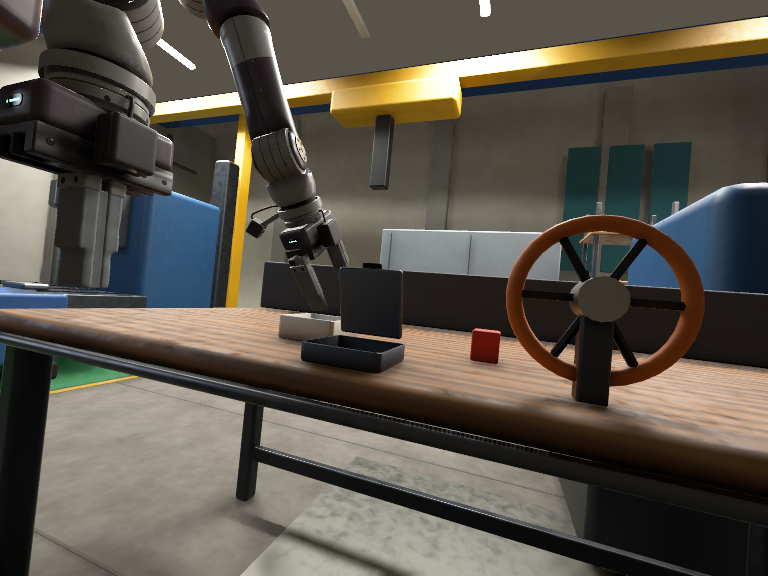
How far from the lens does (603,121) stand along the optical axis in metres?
5.147

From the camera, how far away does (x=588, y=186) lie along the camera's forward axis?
5140 mm

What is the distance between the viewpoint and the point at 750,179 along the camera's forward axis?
181.92 inches

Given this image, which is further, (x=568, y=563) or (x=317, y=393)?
(x=568, y=563)

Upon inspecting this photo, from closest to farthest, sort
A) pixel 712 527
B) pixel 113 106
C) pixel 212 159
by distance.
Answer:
pixel 113 106
pixel 712 527
pixel 212 159

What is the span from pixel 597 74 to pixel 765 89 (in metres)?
2.653

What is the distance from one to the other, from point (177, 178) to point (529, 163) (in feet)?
22.323

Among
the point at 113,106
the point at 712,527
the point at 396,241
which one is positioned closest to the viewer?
the point at 113,106

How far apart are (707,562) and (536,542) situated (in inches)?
24.84

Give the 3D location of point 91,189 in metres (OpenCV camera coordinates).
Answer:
(-0.217, -0.073, 0.252)

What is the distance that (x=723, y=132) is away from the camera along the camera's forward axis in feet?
15.566

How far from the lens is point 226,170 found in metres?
4.591

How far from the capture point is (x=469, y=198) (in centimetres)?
585.9

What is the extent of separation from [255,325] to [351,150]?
21.045 ft

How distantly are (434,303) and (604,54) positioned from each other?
3461 millimetres

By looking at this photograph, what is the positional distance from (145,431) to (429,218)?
4944 mm

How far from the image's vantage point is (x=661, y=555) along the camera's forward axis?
3.998ft

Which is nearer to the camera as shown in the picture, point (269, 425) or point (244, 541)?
point (244, 541)

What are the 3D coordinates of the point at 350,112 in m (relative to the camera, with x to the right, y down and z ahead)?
(-0.392, -2.052, 3.981)

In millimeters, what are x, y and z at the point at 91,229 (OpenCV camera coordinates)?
(-218, -44, 254)

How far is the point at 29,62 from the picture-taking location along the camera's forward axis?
4.788m

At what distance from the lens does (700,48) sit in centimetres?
295.9

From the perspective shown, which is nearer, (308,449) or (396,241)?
(308,449)
